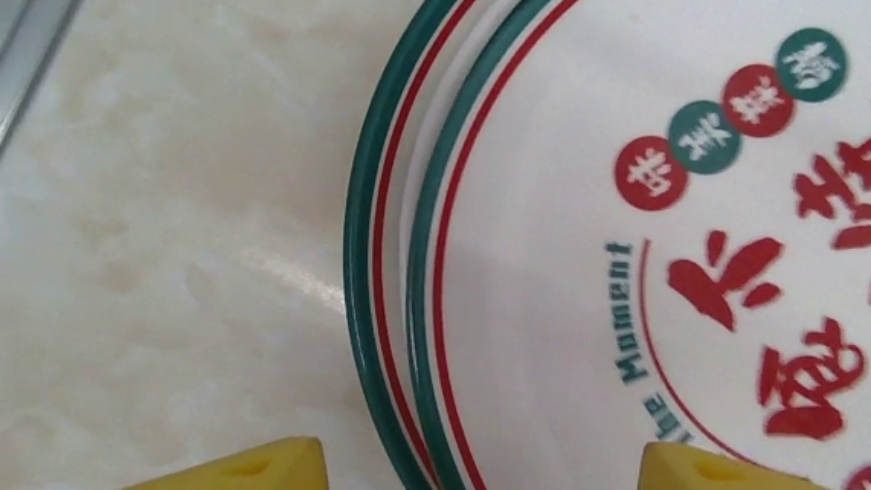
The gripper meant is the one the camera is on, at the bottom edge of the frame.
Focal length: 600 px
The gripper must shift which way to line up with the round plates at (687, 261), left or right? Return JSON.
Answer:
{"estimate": "right"}
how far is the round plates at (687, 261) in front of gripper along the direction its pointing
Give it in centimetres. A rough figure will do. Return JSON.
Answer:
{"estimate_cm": 5}
